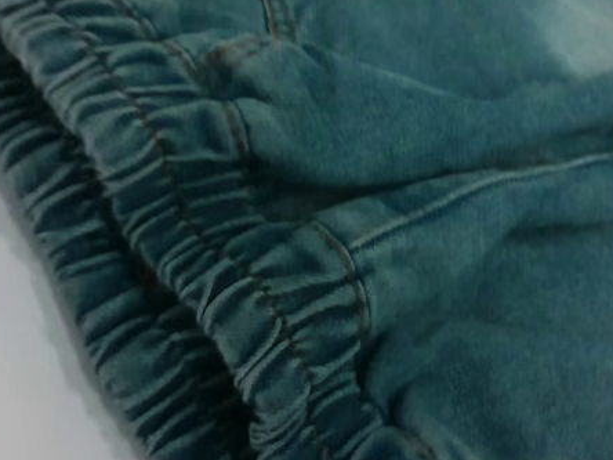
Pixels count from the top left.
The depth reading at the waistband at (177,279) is 0.202 metres.
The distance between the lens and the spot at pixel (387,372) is 0.226 metres.
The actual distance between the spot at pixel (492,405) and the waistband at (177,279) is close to 0.099 metres.
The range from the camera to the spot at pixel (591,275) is 0.299 metres.
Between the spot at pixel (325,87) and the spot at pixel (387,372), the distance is 0.086 metres.
